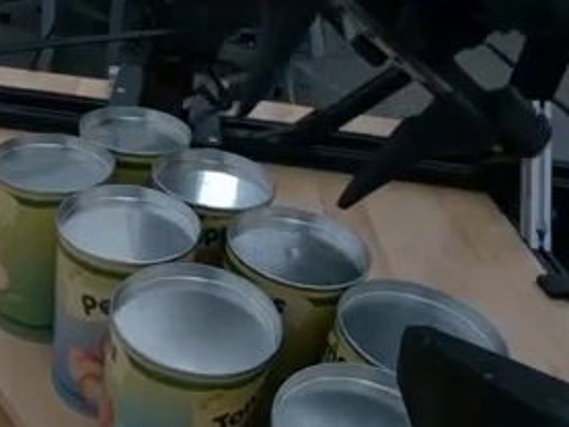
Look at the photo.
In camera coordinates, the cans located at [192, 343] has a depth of 24.6 centimeters.
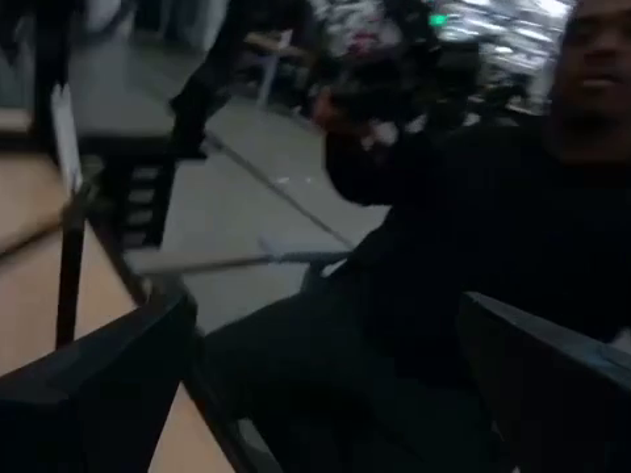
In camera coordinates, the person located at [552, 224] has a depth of 59.5 centimeters.
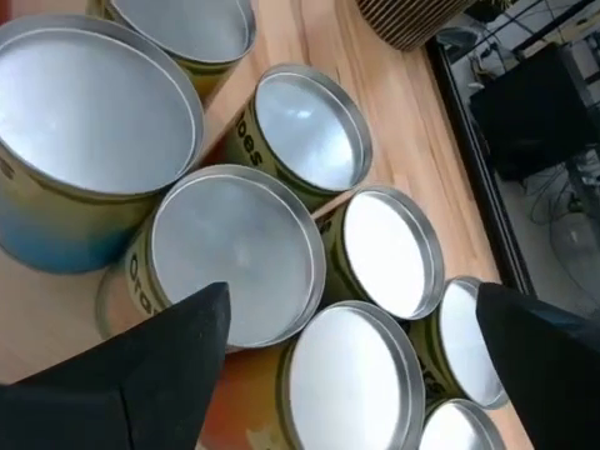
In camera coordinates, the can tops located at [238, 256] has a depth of 15.0 centimeters.
